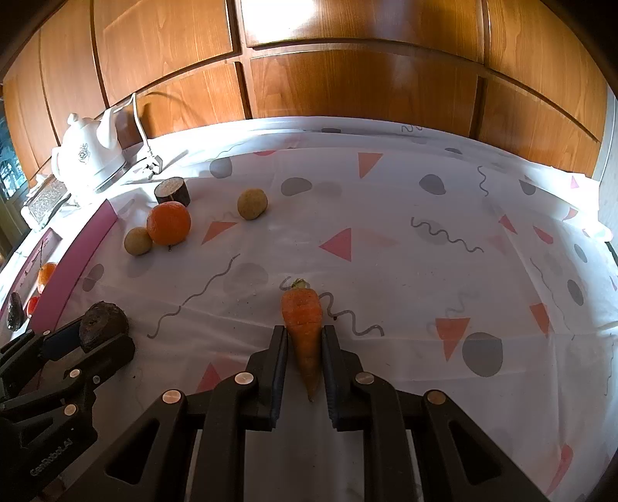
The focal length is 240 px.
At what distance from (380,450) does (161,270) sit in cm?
18.1

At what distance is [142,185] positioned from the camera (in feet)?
0.806

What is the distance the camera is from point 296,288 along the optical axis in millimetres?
132

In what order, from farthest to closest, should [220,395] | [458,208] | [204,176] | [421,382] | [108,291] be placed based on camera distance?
1. [204,176]
2. [458,208]
3. [108,291]
4. [421,382]
5. [220,395]

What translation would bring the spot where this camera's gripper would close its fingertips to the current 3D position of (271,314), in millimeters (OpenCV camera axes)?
(-20, -11, 4)

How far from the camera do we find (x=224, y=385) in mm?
70

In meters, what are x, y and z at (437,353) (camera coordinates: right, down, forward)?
(0.071, 0.045, 0.107)

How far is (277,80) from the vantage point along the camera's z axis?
0.289 metres

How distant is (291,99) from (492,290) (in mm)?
374

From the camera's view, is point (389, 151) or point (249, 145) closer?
point (389, 151)

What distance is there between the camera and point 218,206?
212mm

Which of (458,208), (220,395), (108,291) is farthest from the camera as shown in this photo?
(458,208)

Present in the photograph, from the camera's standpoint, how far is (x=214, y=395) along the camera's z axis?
0.065m

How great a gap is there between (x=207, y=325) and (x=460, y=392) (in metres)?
0.145

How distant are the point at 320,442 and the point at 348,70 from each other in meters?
0.415

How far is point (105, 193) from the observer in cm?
27.8

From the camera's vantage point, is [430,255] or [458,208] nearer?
[430,255]

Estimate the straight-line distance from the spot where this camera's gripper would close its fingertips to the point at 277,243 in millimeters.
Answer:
74

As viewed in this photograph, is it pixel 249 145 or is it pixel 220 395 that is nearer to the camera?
pixel 220 395

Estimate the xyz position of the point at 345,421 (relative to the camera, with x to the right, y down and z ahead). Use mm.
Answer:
(13, 47, 63)

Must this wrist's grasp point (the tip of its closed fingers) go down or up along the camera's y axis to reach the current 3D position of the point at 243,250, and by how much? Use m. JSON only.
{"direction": "up", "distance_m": 0.051}

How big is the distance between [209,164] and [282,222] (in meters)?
0.141

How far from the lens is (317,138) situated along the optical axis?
0.292 m

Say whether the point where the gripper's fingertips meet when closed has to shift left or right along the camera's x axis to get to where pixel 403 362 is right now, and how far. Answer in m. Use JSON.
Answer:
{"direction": "right", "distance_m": 0.050}

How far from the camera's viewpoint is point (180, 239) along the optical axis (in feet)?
0.580

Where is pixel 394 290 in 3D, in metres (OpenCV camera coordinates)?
(0.055, 0.013, 0.137)

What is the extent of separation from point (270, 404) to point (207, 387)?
58 millimetres
